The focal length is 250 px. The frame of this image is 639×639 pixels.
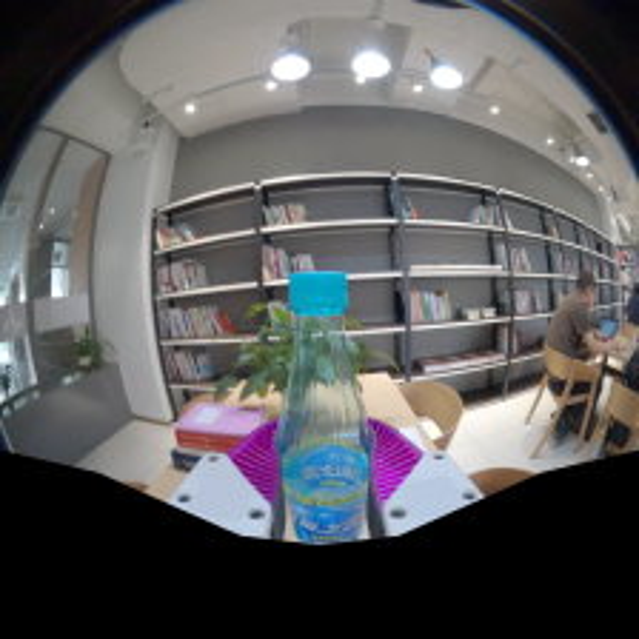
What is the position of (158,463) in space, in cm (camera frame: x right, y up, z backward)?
(-124.7, -111.3, -134.1)

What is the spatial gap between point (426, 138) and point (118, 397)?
416.1 centimetres

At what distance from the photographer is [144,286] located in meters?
1.80

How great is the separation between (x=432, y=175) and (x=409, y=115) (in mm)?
1018

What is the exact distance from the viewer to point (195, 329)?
2.02m

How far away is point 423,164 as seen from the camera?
1.94 m

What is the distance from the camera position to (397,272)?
175.3 centimetres

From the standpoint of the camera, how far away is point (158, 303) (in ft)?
6.42

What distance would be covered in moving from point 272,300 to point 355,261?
77.7cm

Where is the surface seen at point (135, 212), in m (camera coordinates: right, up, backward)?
(-1.774, 1.017, -1.710)

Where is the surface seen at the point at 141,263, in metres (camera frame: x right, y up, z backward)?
(-1.615, 0.493, -1.769)

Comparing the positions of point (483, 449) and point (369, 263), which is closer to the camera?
point (483, 449)

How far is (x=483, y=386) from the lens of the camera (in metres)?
2.20

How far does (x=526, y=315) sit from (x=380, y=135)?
224.9cm

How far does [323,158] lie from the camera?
1.98 meters

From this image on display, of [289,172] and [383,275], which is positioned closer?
[383,275]

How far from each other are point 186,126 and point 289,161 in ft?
4.38

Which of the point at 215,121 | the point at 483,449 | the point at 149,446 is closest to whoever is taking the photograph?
the point at 483,449

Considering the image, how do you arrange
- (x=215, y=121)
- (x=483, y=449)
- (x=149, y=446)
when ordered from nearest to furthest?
1. (x=483, y=449)
2. (x=149, y=446)
3. (x=215, y=121)

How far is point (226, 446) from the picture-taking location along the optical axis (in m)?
0.45

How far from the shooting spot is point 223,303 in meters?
2.15

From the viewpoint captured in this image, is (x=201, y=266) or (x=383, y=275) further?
(x=201, y=266)

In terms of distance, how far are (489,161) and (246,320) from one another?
10.394 ft
